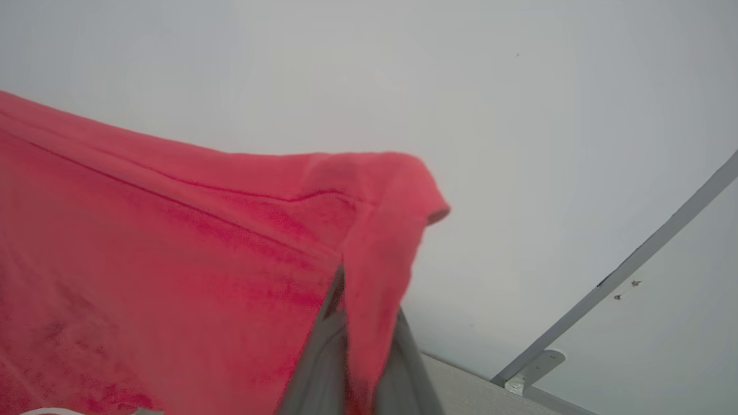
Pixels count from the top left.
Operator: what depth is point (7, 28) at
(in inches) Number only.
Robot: 19.0
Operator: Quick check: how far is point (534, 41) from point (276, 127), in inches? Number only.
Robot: 13.3
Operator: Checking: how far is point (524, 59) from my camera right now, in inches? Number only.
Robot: 13.7
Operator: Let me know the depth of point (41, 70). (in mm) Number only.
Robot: 518
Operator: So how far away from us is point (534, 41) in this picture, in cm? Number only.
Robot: 33.7
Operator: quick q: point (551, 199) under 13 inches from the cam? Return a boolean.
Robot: false
